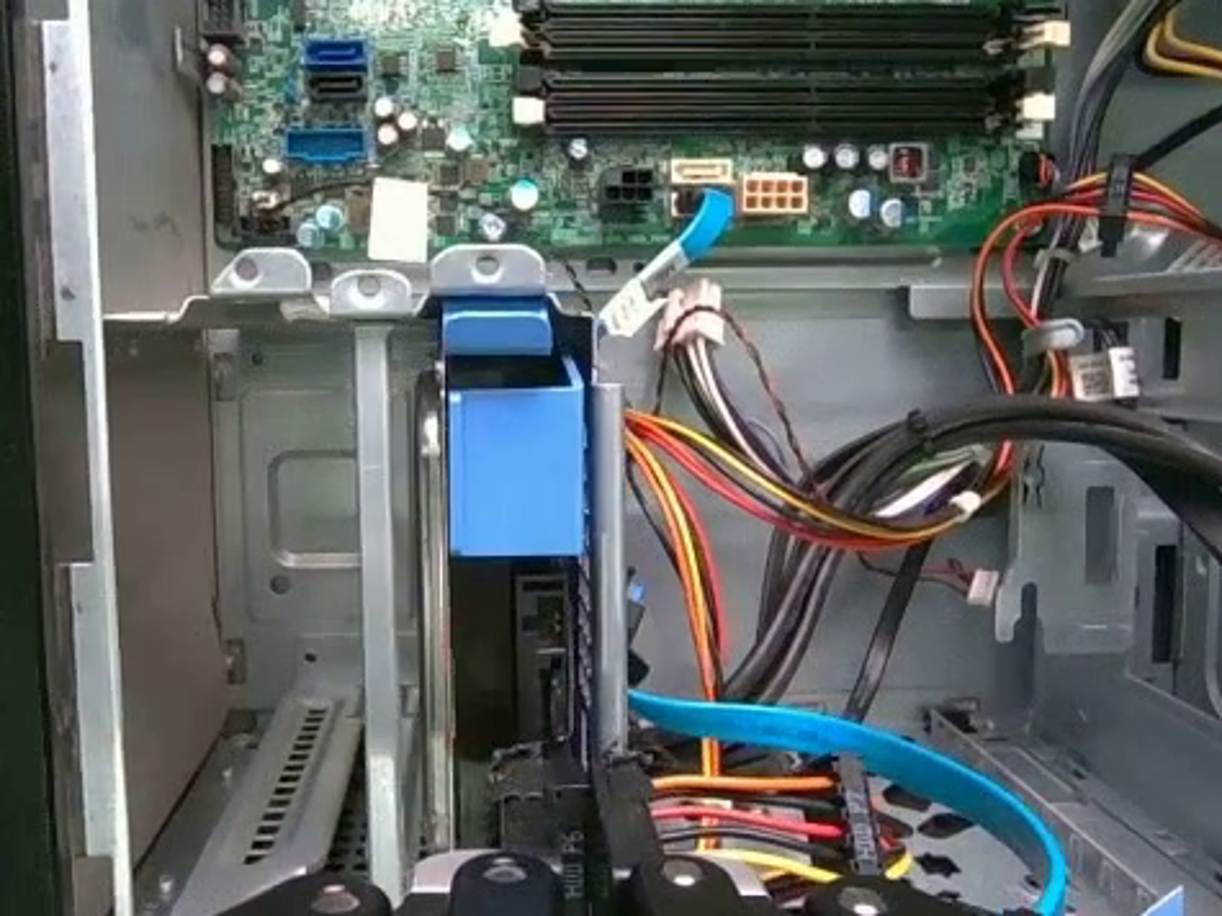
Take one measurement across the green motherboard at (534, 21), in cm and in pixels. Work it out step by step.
Real span ≈ 22.5 cm
Opposite edges: (201, 21), (1007, 21)
Span in the image = 1007 - 201 = 806 px
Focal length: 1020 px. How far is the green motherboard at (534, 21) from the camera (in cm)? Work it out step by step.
Distance from the camera = focal length * real span / span in the image = 1020 * 22.5 / 806 = 28.5 cm
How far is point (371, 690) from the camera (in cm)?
16.3
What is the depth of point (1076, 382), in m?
0.27
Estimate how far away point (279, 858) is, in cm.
20.9
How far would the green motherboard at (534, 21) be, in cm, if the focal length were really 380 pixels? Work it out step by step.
Distance from the camera = focal length * real span / span in the image = 380 * 22.5 / 806 = 10.6 cm
